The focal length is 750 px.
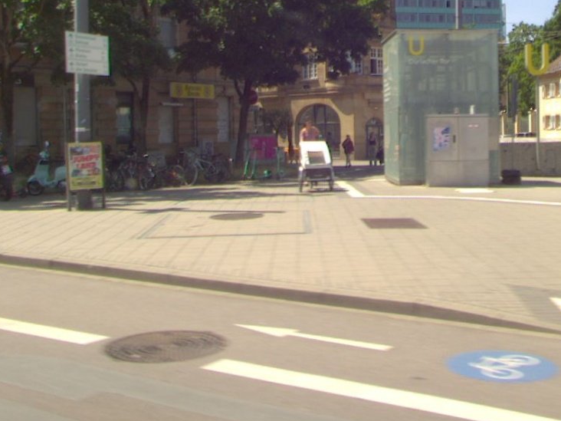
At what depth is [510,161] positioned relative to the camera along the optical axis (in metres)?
25.1

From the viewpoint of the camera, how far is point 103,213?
14.1 metres

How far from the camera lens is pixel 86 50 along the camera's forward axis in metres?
14.9

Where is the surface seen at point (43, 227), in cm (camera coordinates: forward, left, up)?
(1254, 372, -23)

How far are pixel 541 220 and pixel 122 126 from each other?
2704 centimetres

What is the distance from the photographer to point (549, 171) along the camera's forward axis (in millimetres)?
25137

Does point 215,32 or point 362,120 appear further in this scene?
point 362,120

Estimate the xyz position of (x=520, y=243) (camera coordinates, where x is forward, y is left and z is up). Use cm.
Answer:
(975, -318, -43)

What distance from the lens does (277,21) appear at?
2939 cm

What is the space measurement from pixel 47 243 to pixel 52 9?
18556 millimetres

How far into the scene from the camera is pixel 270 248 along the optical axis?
32.3 ft

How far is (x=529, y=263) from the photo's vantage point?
838cm

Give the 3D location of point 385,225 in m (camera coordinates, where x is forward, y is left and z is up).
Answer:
(11.53, -1.62, -0.23)

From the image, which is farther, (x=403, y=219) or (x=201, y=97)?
(x=201, y=97)

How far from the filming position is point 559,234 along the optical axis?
1059cm

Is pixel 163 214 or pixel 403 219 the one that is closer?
pixel 403 219

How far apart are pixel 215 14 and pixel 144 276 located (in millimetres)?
22129

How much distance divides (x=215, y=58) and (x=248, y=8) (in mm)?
2612

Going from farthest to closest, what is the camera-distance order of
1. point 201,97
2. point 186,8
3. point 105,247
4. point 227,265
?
point 201,97 → point 186,8 → point 105,247 → point 227,265

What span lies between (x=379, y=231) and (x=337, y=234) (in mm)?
617

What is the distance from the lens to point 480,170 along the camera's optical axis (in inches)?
753

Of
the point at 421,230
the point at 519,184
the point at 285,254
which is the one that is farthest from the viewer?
the point at 519,184

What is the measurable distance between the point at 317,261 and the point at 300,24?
21.6 meters
